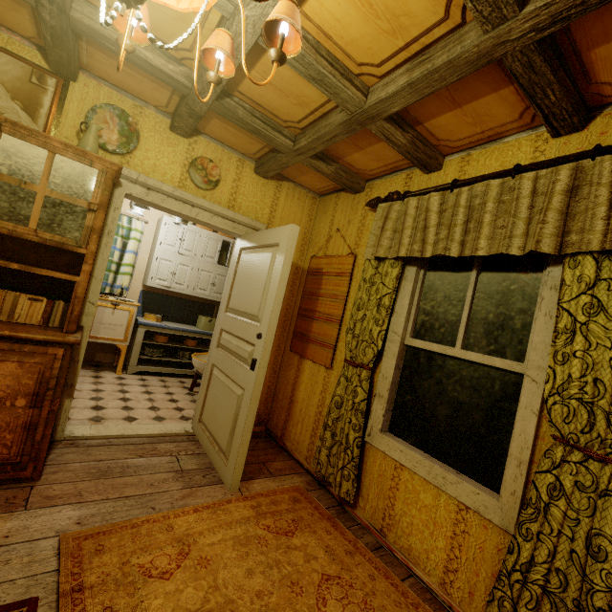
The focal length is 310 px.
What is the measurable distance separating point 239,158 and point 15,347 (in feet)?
7.99

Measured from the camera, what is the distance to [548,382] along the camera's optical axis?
5.01 feet

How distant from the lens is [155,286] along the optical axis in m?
4.77

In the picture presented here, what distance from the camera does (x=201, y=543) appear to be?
179 centimetres

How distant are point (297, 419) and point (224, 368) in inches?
38.3

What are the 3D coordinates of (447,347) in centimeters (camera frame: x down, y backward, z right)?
(29, -213, 98)

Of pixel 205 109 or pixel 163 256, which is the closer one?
pixel 205 109

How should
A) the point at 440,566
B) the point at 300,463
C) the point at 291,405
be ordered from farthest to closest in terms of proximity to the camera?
the point at 291,405, the point at 300,463, the point at 440,566

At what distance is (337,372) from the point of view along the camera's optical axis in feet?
9.45

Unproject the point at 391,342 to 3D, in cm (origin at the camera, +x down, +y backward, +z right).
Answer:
(29, -243, 68)

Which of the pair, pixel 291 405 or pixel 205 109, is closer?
pixel 205 109

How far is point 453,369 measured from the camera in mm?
2105

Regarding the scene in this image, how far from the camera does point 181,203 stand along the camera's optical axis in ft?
9.32

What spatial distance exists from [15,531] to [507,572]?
2.52m

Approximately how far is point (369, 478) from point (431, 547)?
22.4 inches

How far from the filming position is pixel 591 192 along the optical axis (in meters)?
1.48

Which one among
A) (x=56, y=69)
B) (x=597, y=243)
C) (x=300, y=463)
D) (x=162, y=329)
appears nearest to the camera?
(x=597, y=243)

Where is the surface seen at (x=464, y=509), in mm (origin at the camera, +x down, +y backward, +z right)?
(1193, -1796, 929)

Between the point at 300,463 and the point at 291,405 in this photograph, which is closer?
the point at 300,463

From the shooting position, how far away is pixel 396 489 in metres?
2.16

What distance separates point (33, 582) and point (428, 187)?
10.4ft

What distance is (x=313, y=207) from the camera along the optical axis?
12.2 ft

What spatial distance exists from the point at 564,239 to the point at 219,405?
2721mm
